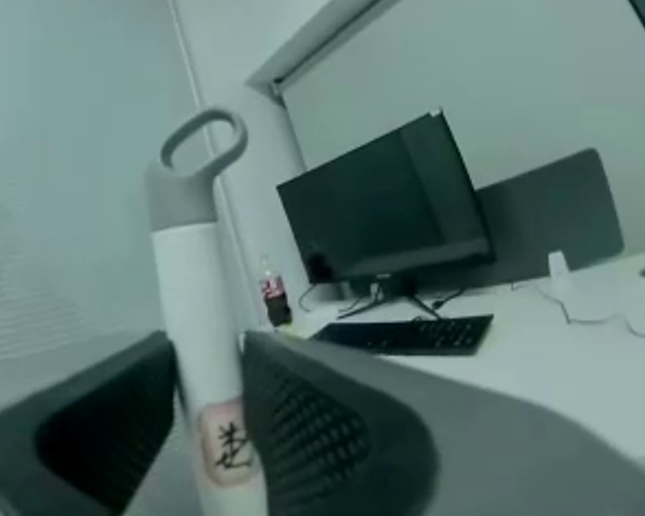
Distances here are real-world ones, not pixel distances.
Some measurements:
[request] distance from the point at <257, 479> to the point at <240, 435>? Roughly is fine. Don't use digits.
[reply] two centimetres
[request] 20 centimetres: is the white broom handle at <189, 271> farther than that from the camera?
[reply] no
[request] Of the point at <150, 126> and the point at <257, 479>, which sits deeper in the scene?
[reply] the point at <150, 126>
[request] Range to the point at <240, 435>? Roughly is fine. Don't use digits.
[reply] eleven centimetres
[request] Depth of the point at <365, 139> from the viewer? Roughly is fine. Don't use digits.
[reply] one hundred twenty centimetres
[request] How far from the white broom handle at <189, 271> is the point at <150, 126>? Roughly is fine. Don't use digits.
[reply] one hundred fifteen centimetres
